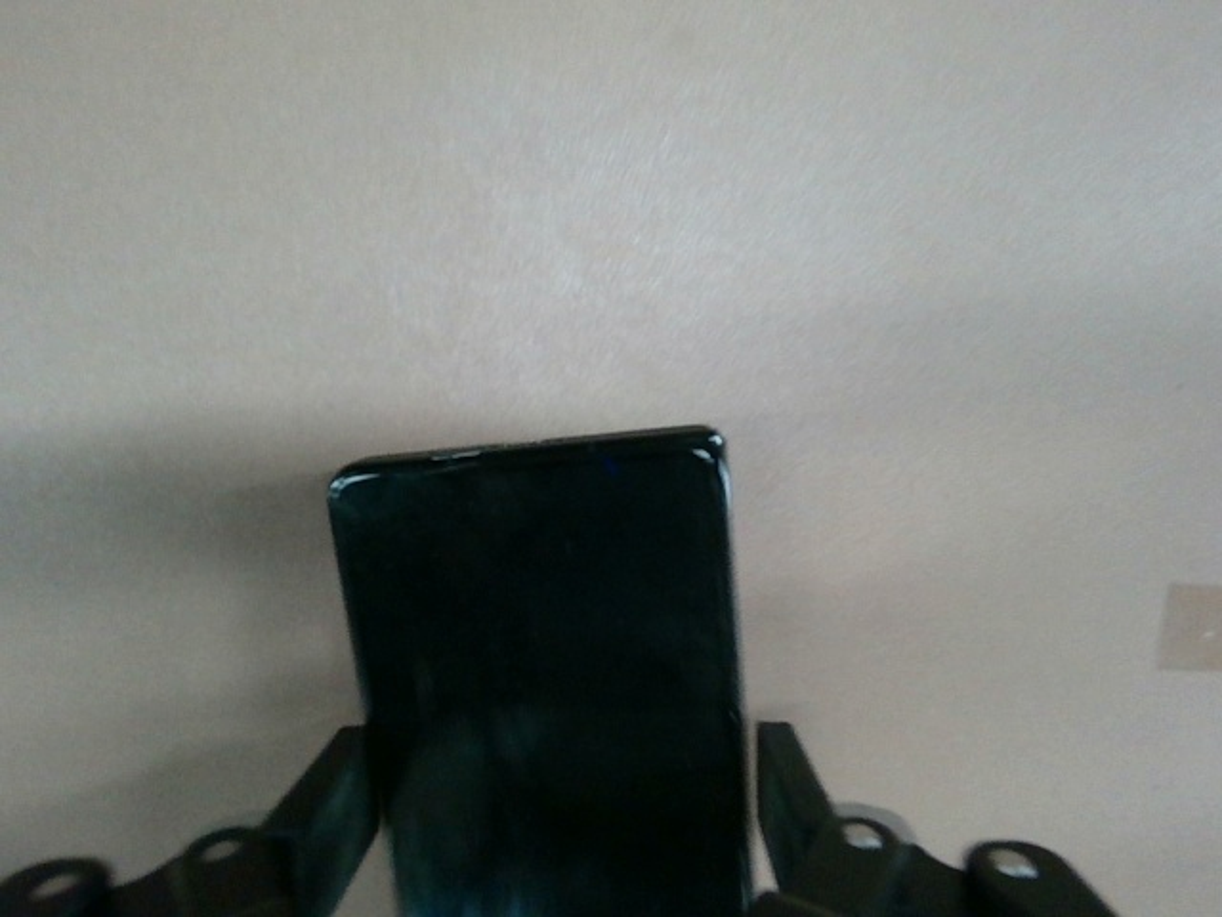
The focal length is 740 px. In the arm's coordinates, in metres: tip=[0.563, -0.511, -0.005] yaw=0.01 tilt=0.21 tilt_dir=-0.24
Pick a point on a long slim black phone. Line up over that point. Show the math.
Long slim black phone: at (547, 650)
Spot straight below the gripper: (570, 746)
Error right in the picture ≈ -0.007 m
Error up in the picture ≈ 0.032 m
Picture right, in the arm's axes = (cos(yaw), sin(yaw)) = (cos(0.01), sin(0.01)) = (1.000, 0.010)
Picture up, in the arm's axes = (-sin(yaw), cos(yaw)) = (-0.010, 1.000)
Move = error right × picture right + error up × picture up = -0.007 × (1.000, 0.010) + 0.032 × (-0.010, 1.000) = (-0.007, 0.032) m
Goal = tip + move = (0.563, -0.511) + (-0.007, 0.032) = (0.556, -0.479) m
Length of the move = √((-0.007)² + 0.032²) = 0.033 m
Lined up already (within 0.02 m)? 0.033 ≥ 0.02, so no
